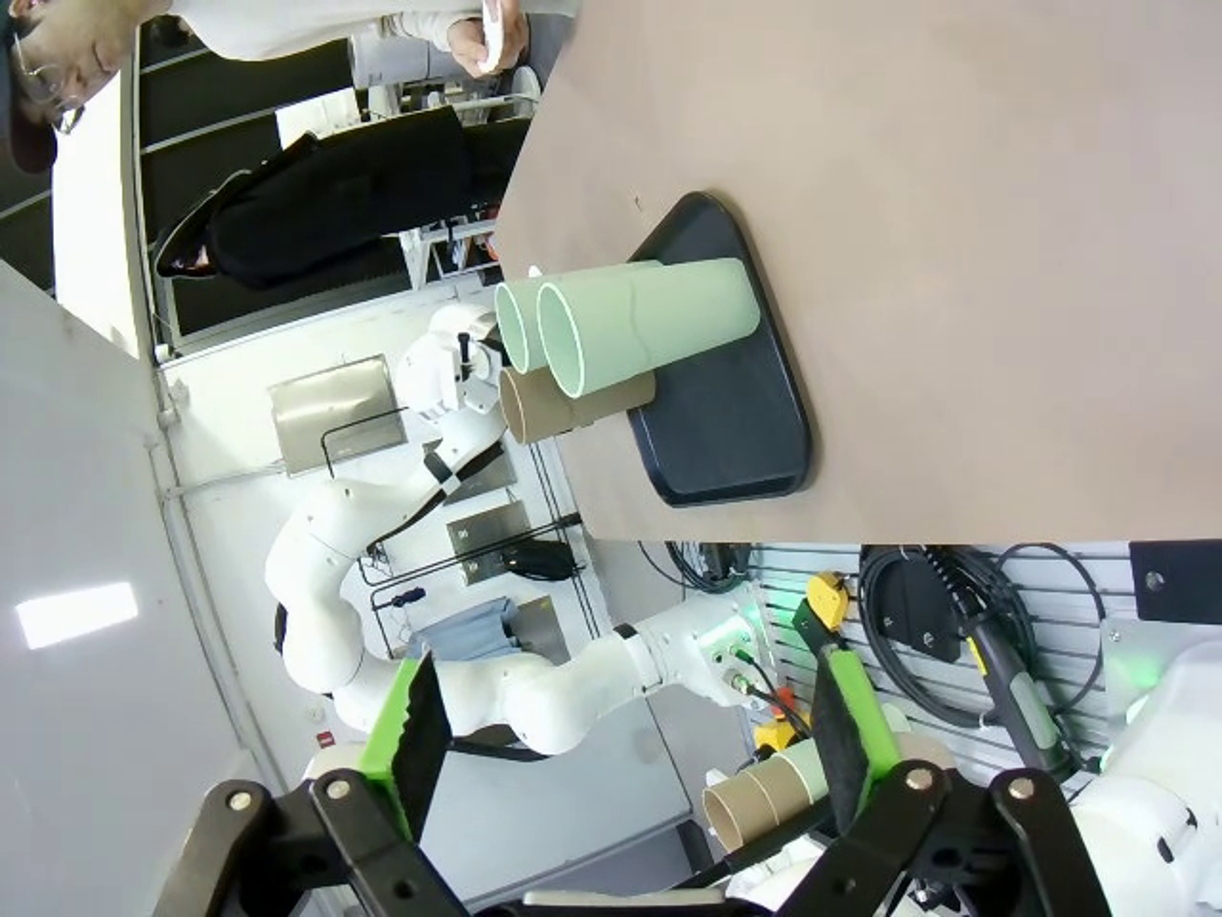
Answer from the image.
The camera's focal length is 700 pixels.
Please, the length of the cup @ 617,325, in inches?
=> 6.6
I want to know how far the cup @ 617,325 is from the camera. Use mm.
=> 473
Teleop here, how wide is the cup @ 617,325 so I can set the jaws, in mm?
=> 72
